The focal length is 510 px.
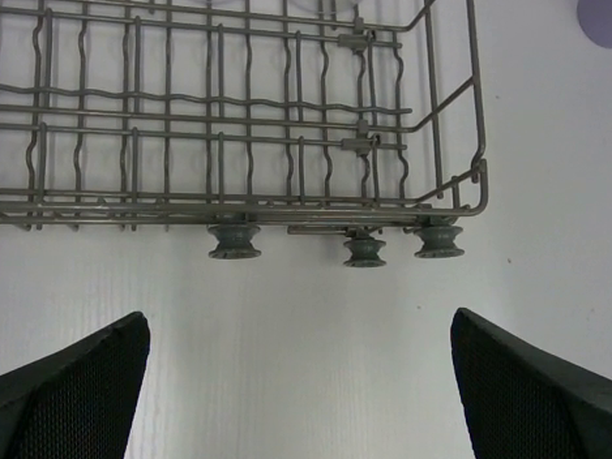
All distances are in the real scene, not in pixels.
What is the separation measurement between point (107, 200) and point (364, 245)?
175mm

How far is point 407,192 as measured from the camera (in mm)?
396

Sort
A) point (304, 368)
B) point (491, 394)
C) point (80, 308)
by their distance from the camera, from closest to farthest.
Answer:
1. point (491, 394)
2. point (80, 308)
3. point (304, 368)

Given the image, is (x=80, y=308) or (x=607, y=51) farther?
(x=607, y=51)

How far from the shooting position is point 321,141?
38.3 cm

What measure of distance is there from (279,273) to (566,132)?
276mm

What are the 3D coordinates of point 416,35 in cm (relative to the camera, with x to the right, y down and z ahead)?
(9.0, -15.7, 42.4)

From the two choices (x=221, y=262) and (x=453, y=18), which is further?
(x=453, y=18)

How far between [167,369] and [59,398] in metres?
0.252

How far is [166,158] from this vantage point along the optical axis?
356 mm

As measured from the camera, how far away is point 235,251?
27.5 centimetres

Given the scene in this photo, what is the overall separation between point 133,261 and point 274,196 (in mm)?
108

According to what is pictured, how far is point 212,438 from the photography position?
33.5 cm

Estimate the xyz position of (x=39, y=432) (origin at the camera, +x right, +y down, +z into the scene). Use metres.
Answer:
(-0.048, 0.037, 0.089)

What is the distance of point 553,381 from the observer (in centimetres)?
8.8

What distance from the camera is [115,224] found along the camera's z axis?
13.52 inches

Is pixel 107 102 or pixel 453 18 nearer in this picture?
pixel 107 102

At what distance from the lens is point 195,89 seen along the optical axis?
0.373 meters

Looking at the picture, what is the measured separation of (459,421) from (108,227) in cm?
28.9

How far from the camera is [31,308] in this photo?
0.326 meters

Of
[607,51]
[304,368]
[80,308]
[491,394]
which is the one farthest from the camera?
[607,51]

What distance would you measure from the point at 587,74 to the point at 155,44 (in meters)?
0.364

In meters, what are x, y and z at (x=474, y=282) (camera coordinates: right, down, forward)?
(0.130, 0.041, 0.396)
